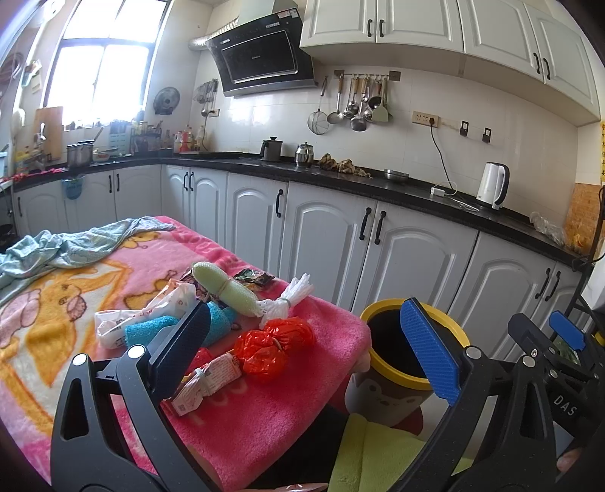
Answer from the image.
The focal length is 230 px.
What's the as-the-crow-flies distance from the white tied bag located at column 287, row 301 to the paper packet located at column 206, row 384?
20.1 cm.
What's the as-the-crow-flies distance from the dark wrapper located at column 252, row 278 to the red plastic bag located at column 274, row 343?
20.2 cm.
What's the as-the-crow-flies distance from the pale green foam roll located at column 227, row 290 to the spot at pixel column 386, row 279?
70.3 cm.
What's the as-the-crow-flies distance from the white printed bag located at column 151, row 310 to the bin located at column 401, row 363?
61.8 cm.
